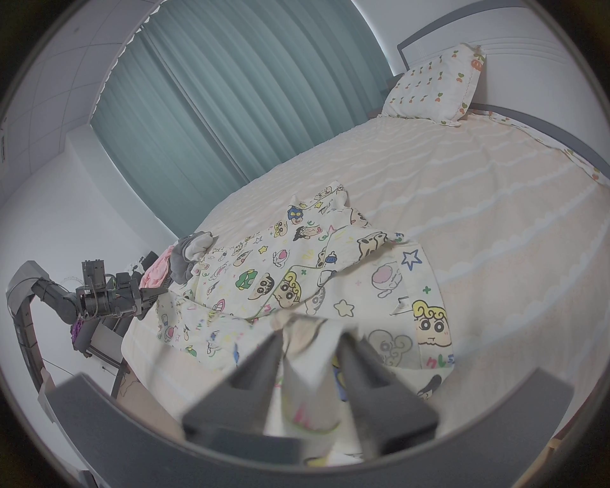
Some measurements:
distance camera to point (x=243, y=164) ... 1517 mm
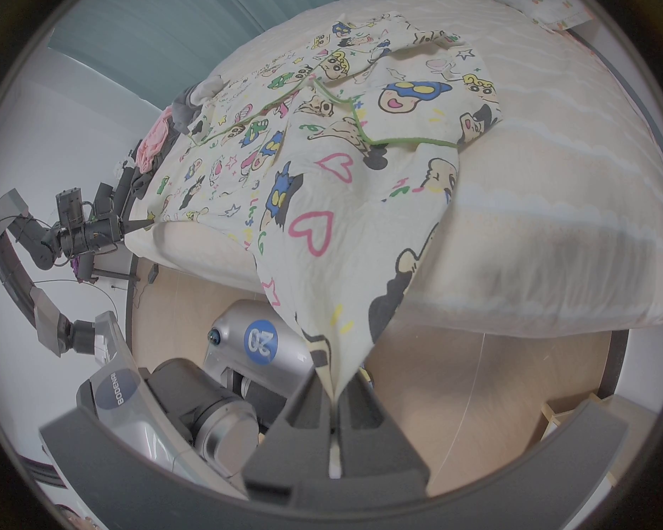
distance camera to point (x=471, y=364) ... 397 mm
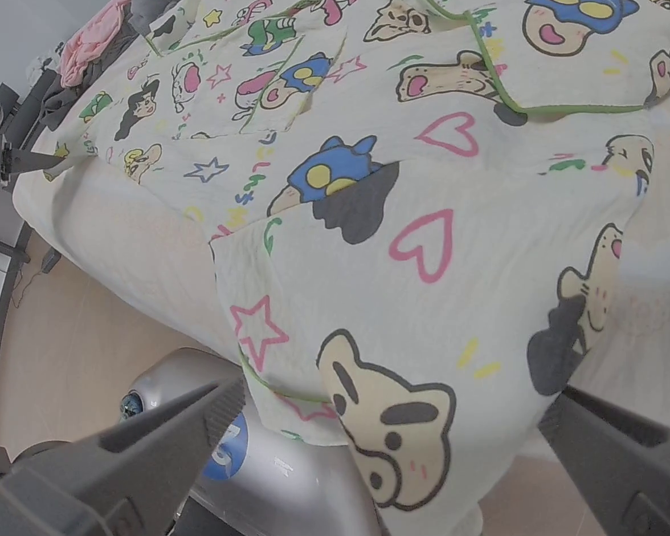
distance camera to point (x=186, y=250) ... 161 mm
